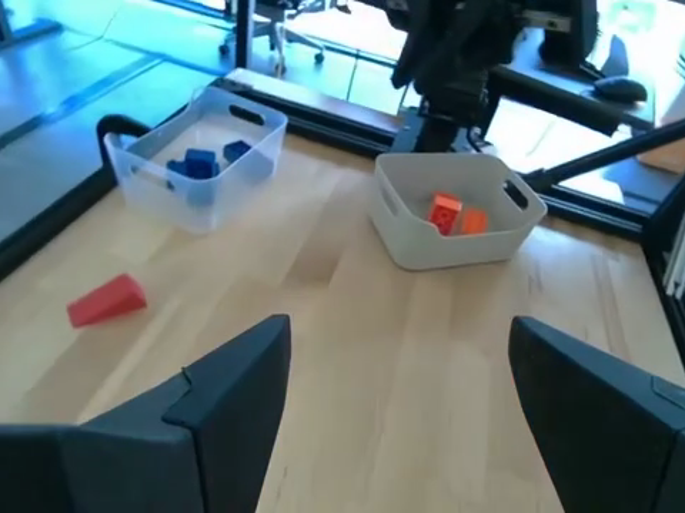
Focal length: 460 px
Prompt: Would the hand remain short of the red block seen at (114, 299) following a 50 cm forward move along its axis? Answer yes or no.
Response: no

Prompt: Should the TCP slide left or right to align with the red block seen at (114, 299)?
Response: left

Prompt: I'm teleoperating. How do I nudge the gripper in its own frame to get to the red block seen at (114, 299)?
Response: 24.3 cm to the left, 13.1 cm down, 30.6 cm forward

